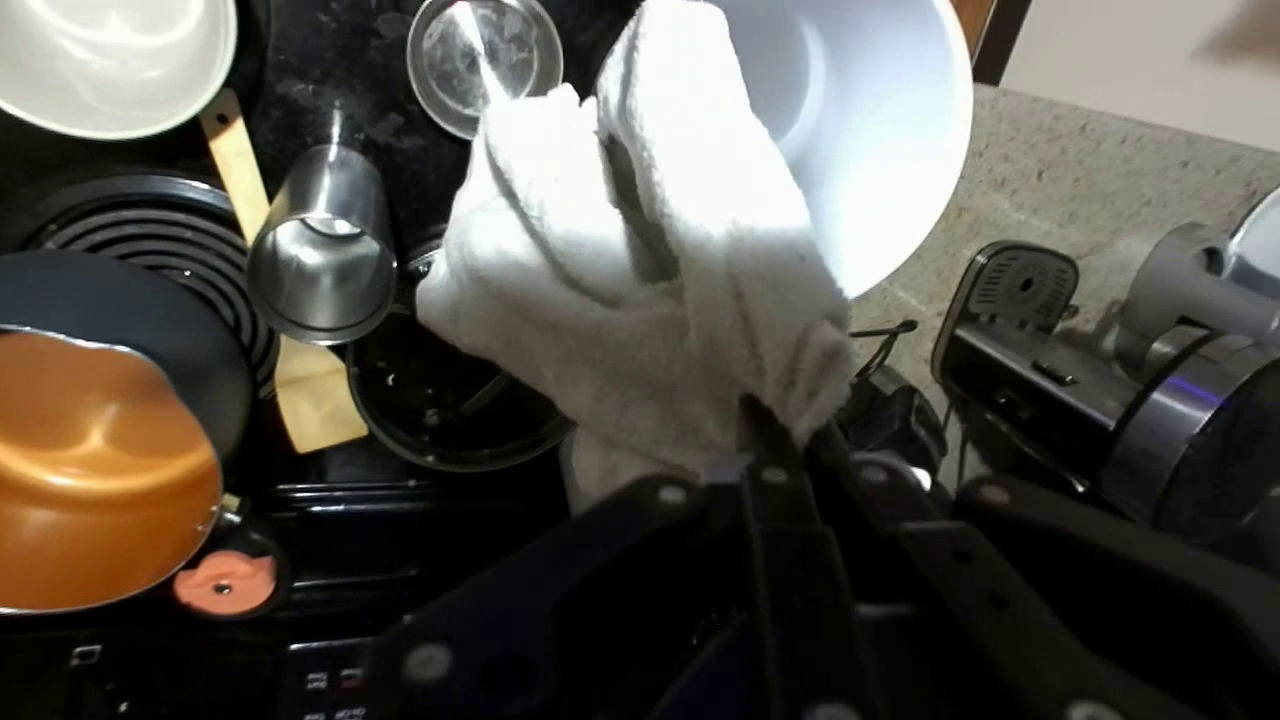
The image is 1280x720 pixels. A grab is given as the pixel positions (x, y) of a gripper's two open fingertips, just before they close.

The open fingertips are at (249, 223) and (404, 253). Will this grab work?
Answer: Yes

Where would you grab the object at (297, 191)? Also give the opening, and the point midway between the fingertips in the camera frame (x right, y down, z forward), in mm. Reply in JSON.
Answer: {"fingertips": [[246, 237], [402, 266]], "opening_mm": 90, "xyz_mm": [-199, -69, 459]}

